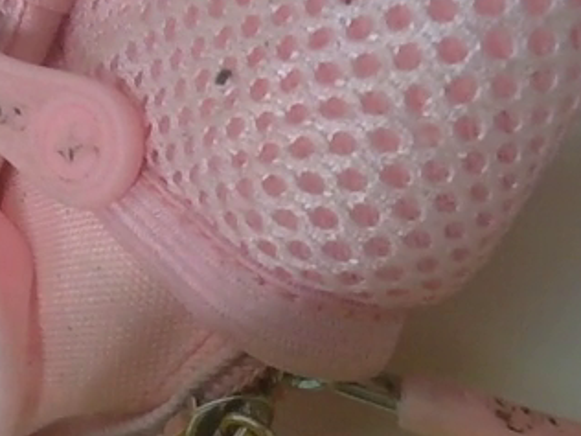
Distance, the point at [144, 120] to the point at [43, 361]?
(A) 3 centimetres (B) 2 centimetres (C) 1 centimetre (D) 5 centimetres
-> A
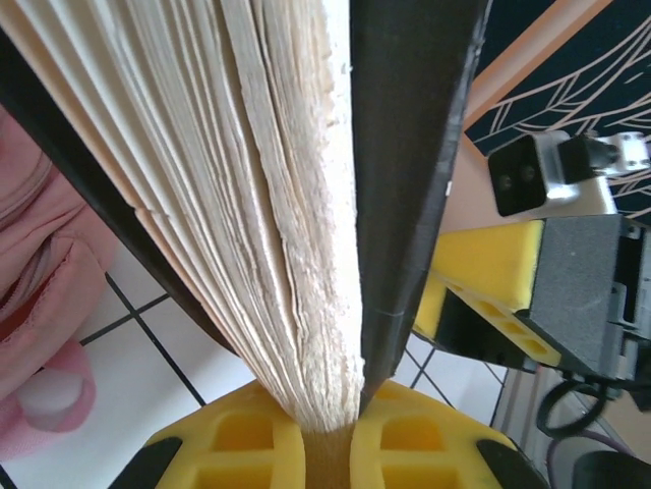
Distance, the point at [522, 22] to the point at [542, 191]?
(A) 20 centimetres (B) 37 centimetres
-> B
